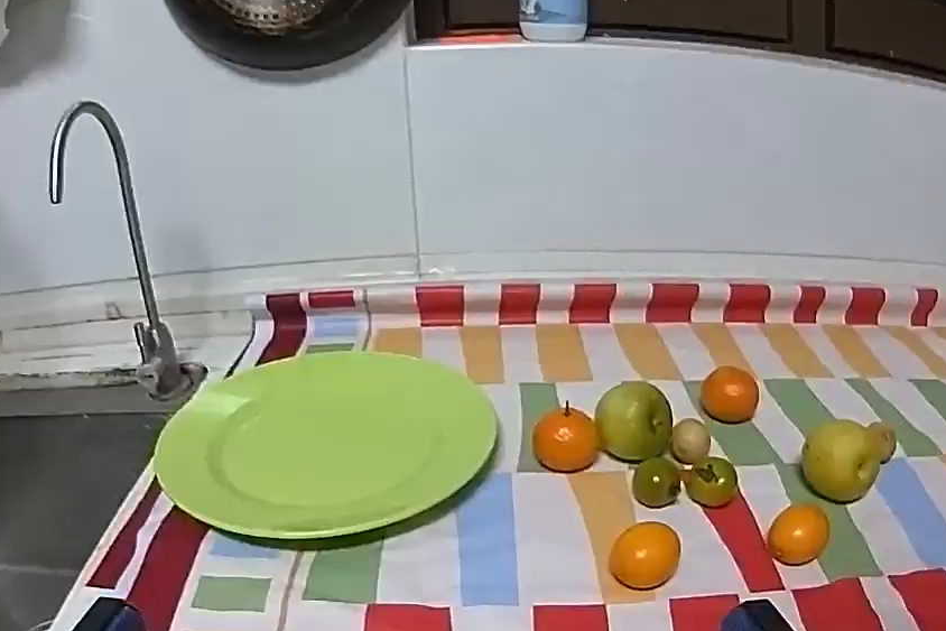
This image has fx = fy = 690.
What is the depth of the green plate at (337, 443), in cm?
43.5
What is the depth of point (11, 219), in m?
0.59
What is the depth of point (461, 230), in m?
0.59
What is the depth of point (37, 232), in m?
0.60
